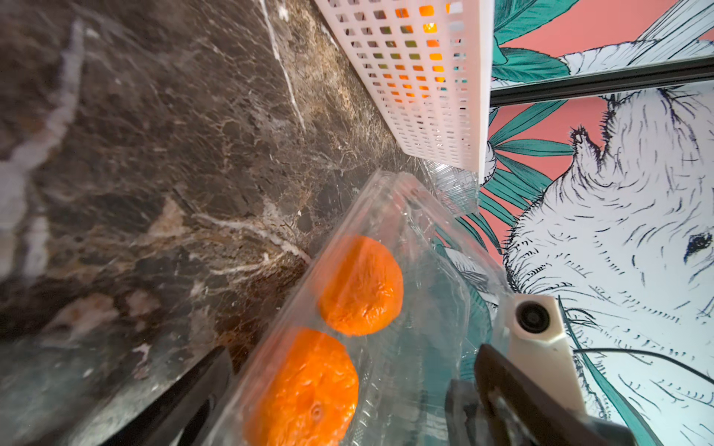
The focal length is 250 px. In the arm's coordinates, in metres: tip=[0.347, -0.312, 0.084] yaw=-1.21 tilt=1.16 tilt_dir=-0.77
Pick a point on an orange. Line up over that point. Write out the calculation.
Orange: pixel (303, 414)
Spot straight below the gripper: (230, 321)
Offset right in the picture: about 0.006 m
Offset up in the picture: about -0.036 m
Picture right, in the arm's axes = (cos(yaw), sin(yaw)) = (cos(-1.21), sin(-1.21)) = (0.353, -0.936)
Picture up, in the arm's axes = (-sin(yaw), cos(yaw)) = (0.936, 0.353)
Move = offset right * picture right + offset up * picture up = 0.006 * (0.353, -0.936) + (-0.036) * (0.936, 0.353) = (-0.032, -0.018) m
New position = tip + move = (0.347, -0.312) + (-0.032, -0.018) = (0.315, -0.330) m
Length of the move = sqrt((-0.032)^2 + (-0.018)^2) = 0.037 m
Lined up before the move (within 0.02 m)? 0.037 >= 0.02, so no
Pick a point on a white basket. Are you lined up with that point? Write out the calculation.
White basket: pixel (395, 36)
Spot straight below the gripper: (230, 321)
Offset right in the picture: about 0.077 m
Offset up in the picture: about 0.152 m
Picture right, in the arm's axes = (cos(yaw), sin(yaw)) = (cos(-1.21), sin(-1.21)) = (0.353, -0.936)
Picture up, in the arm's axes = (-sin(yaw), cos(yaw)) = (0.936, 0.353)
Move = offset right * picture right + offset up * picture up = 0.077 * (0.353, -0.936) + 0.152 * (0.936, 0.353) = (0.169, -0.018) m
New position = tip + move = (0.347, -0.312) + (0.169, -0.018) = (0.516, -0.330) m
Length of the move = sqrt(0.169^2 + (-0.018)^2) = 0.170 m
Lined up (within 0.02 m)? 0.170 >= 0.02, so no
